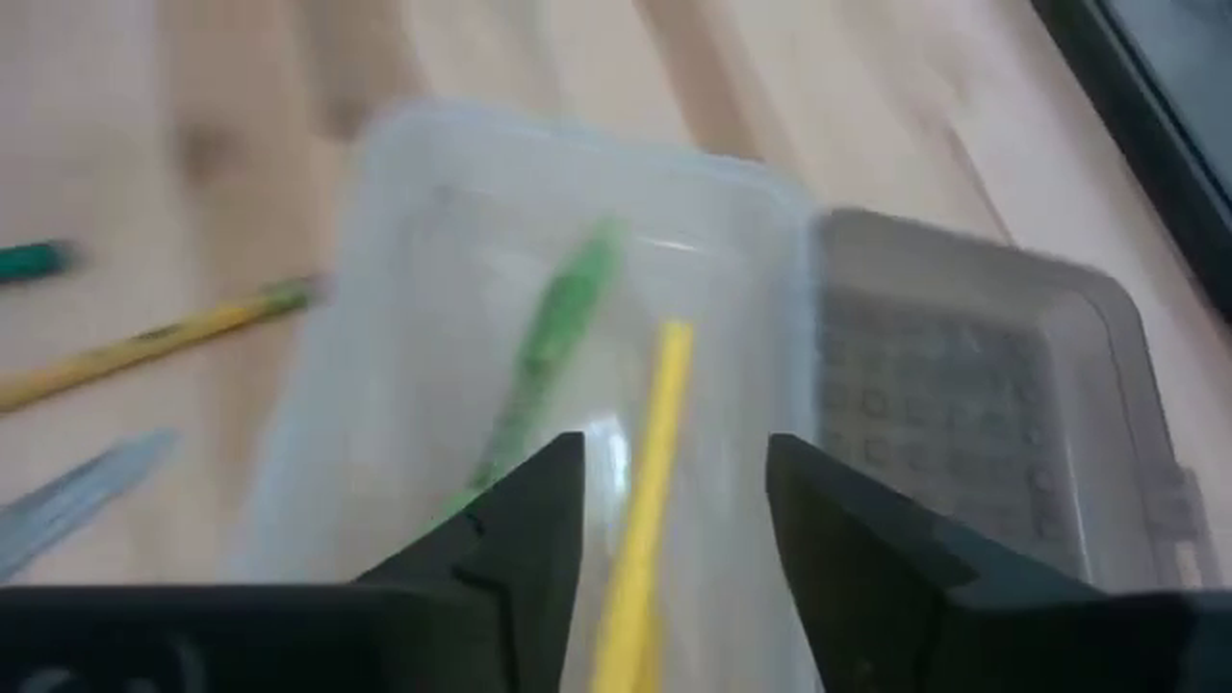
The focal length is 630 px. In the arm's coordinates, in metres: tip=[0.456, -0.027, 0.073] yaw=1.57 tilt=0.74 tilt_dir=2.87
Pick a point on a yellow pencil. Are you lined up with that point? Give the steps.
Yellow pencil: pixel (643, 480)
Where the gripper would land if it went straight down: (585, 506)
Gap right in the picture ≈ 0.015 m
Gap up in the picture ≈ 0.008 m
Picture right, in the arm's axes = (cos(yaw), sin(yaw)) = (cos(1.57), sin(1.57)) = (0.001, 1.000)
Picture up, in the arm's axes = (-sin(yaw), cos(yaw)) = (-1.000, 0.001)
Move = gap right × picture right + gap up × picture up = 0.015 × (0.001, 1.000) + 0.008 × (-1.000, 0.001) = (-0.008, 0.015) m
Target = tip + move = (0.456, -0.027) + (-0.008, 0.015) = (0.448, -0.012) m
Length of the move = √((-0.008)² + 0.015²) = 0.017 m
Lined up (within 0.02 m)? 0.017 < 0.02, so yes
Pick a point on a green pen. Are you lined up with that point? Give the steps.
Green pen: pixel (549, 316)
Where the gripper would land if it went straight down: (585, 506)
Gap right in the picture ≈ -0.014 m
Gap up in the picture ≈ 0.057 m
Picture right, in the arm's axes = (cos(yaw), sin(yaw)) = (cos(1.57), sin(1.57)) = (0.001, 1.000)
Picture up, in the arm's axes = (-sin(yaw), cos(yaw)) = (-1.000, 0.001)
Move = gap right × picture right + gap up × picture up = -0.014 × (0.001, 1.000) + 0.057 × (-1.000, 0.001) = (-0.057, -0.014) m
Target = tip + move = (0.456, -0.027) + (-0.057, -0.014) = (0.399, -0.041) m
Length of the move = √((-0.057)² + (-0.014)²) = 0.059 m
Lined up (within 0.02 m)? 0.059 ≥ 0.02, so no
